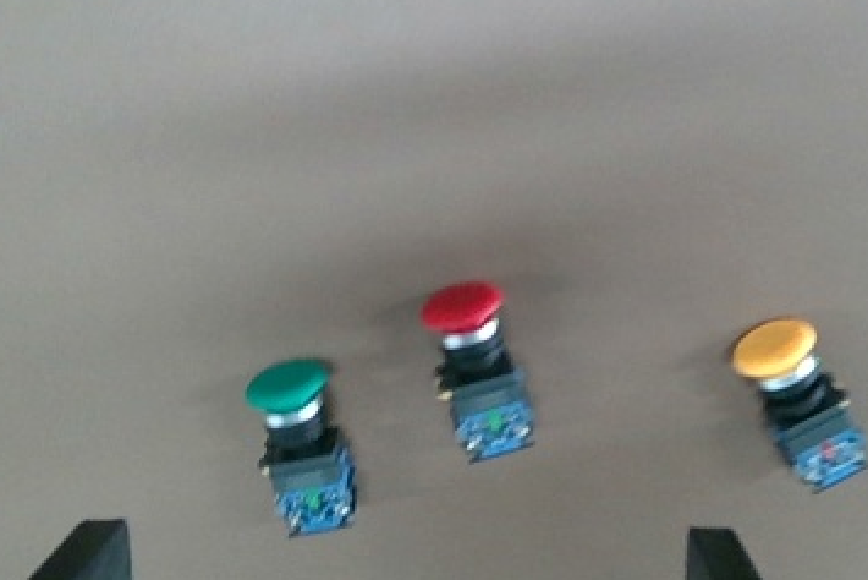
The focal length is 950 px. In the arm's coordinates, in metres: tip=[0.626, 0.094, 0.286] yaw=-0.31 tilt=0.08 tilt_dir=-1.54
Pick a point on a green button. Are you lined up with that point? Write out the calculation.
Green button: pixel (297, 380)
Going straight down, the gripper lands at: (434, 215)
Offset right in the image ≈ -0.066 m
Offset up in the image ≈ -0.074 m
Image right, in the arm's axes = (cos(yaw), sin(yaw)) = (cos(-0.31), sin(-0.31)) = (0.952, -0.305)
Image up, in the arm's axes = (-sin(yaw), cos(yaw)) = (0.305, 0.952)
Move = offset right × image right + offset up × image up = -0.066 × (0.952, -0.305) + (-0.074) × (0.305, 0.952) = (-0.085, -0.050) m
Target = tip + move = (0.626, 0.094) + (-0.085, -0.050) = (0.541, 0.044) m
Distance to move = √((-0.085)² + (-0.050)²) = 0.099 m
Lined up (within 0.02 m)? 0.099 ≥ 0.02, so no
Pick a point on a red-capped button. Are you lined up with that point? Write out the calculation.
Red-capped button: pixel (460, 307)
Going straight down, the gripper lands at: (434, 215)
Offset right in the image ≈ 0.011 m
Offset up in the image ≈ -0.038 m
Image right, in the arm's axes = (cos(yaw), sin(yaw)) = (cos(-0.31), sin(-0.31)) = (0.952, -0.305)
Image up, in the arm's axes = (-sin(yaw), cos(yaw)) = (0.305, 0.952)
Move = offset right × image right + offset up × image up = 0.011 × (0.952, -0.305) + (-0.038) × (0.305, 0.952) = (-0.001, -0.040) m
Target = tip + move = (0.626, 0.094) + (-0.001, -0.040) = (0.625, 0.054) m
Distance to move = √((-0.001)² + (-0.040)²) = 0.040 m
Lined up (within 0.02 m)? 0.040 ≥ 0.02, so no
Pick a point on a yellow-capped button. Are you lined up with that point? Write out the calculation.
Yellow-capped button: pixel (781, 343)
Going straight down, the gripper lands at: (434, 215)
Offset right in the image ≈ 0.162 m
Offset up in the image ≈ -0.060 m
Image right, in the arm's axes = (cos(yaw), sin(yaw)) = (cos(-0.31), sin(-0.31)) = (0.952, -0.305)
Image up, in the arm's axes = (-sin(yaw), cos(yaw)) = (0.305, 0.952)
Move = offset right × image right + offset up × image up = 0.162 × (0.952, -0.305) + (-0.060) × (0.305, 0.952) = (0.136, -0.107) m
Target = tip + move = (0.626, 0.094) + (0.136, -0.107) = (0.762, -0.013) m
Distance to move = √(0.136² + (-0.107)²) = 0.173 m
Lined up (within 0.02 m)? 0.173 ≥ 0.02, so no
